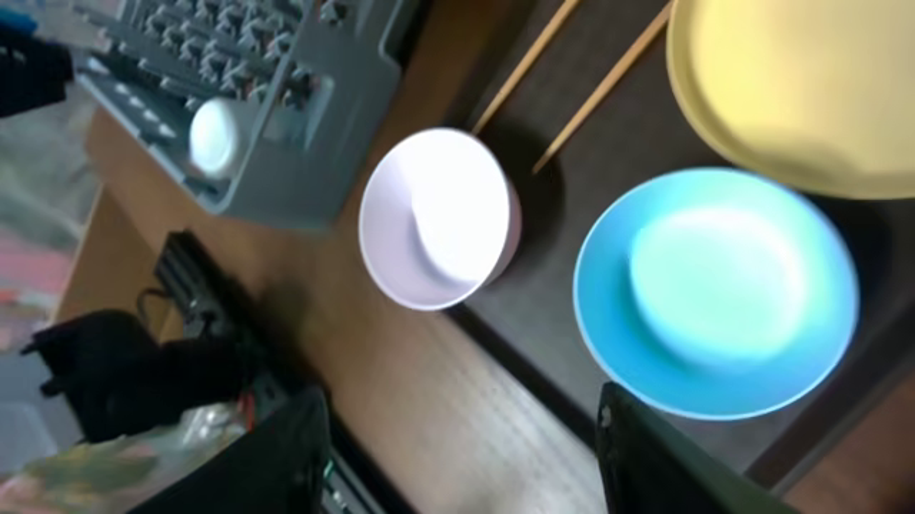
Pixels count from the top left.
Question: How far does the hand need to go straight ahead to be even with the small bowl seen at [439, 213]? Answer in millimeters.
Answer: 263

Question: What's the lateral misalignment of the blue bowl seen at [716, 286] relative to the jaws? Answer in millimeters.
Answer: right: 145

Question: what's the side-to-side gap from the fingers to the small bowl seen at [439, 213]
Answer in millimeters.
Answer: left: 12

